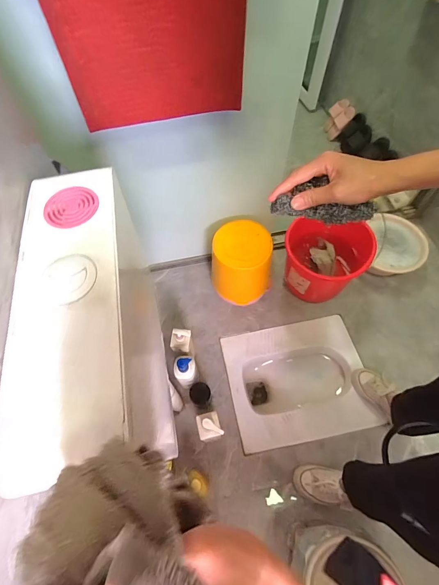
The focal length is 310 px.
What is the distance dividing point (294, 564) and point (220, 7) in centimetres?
129.3

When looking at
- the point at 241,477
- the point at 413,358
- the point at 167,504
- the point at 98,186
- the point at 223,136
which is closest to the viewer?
the point at 167,504

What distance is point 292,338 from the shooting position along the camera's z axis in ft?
4.43

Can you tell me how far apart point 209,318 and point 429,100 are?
4.573ft

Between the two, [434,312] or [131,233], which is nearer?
[131,233]

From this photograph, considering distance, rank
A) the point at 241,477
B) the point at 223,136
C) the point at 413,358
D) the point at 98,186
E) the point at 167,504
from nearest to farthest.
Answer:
the point at 167,504 < the point at 98,186 < the point at 223,136 < the point at 241,477 < the point at 413,358

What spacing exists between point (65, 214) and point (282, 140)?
90.0 centimetres

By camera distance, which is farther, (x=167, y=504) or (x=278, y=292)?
(x=278, y=292)

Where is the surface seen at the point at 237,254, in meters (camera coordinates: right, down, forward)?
(0.061, -0.149, 1.140)

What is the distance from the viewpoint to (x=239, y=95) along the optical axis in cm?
76.3

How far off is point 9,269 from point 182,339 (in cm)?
78.4

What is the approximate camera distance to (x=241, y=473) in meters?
1.16

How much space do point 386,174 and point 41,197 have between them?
414mm

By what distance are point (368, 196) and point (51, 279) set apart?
1.181ft

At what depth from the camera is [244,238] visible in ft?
3.85

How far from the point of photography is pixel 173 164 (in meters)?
1.02

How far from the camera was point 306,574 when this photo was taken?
2.614ft

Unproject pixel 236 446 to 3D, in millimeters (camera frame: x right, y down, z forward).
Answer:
(54, 542, 1166)

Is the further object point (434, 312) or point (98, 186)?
point (434, 312)

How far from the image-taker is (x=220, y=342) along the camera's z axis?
1335 millimetres

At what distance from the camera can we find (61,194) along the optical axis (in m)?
0.37

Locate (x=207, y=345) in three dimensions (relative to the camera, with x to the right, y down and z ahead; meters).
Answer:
(-0.059, 0.218, 1.336)

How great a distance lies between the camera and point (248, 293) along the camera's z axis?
1343 millimetres
